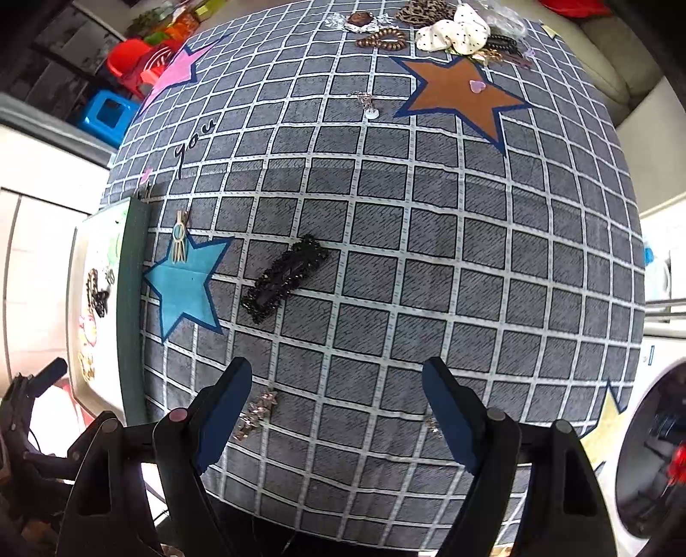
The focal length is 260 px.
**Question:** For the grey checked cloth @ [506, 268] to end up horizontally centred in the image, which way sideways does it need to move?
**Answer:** left

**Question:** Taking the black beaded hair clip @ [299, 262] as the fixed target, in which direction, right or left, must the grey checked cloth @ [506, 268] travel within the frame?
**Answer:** left

